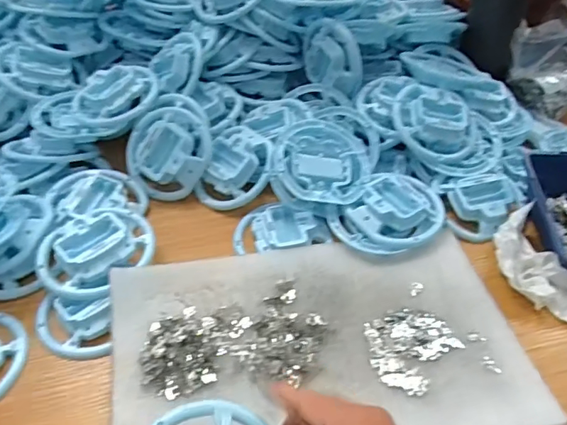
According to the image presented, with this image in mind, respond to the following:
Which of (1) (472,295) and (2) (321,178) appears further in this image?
(2) (321,178)

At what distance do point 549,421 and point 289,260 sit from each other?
0.251m

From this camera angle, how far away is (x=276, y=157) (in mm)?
503

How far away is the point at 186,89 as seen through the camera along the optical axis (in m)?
0.576

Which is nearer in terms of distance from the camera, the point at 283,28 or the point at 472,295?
the point at 472,295

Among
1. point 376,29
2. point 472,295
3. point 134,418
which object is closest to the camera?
point 134,418

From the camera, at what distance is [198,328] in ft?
1.384

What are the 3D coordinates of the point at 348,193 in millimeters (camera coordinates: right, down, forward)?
(68, -20, 507)

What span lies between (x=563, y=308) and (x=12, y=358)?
0.484 m

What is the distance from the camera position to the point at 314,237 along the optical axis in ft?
1.638

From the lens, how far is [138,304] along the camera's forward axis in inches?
17.36

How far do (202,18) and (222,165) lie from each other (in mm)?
213

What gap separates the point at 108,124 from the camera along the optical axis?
0.564 meters

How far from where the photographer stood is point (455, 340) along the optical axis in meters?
0.406

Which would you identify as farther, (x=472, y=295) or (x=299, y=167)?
(x=299, y=167)

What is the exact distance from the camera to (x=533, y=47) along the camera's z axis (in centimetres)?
63.8

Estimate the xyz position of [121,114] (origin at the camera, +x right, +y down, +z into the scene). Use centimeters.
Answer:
(-18.5, -11.3, 57.0)

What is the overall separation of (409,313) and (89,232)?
305mm

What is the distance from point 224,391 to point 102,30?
493mm

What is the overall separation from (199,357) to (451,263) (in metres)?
0.253

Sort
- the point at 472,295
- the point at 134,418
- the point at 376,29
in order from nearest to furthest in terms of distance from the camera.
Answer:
the point at 134,418, the point at 472,295, the point at 376,29

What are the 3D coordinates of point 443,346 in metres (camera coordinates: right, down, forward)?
(0.135, 0.113, 0.400)

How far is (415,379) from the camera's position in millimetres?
384
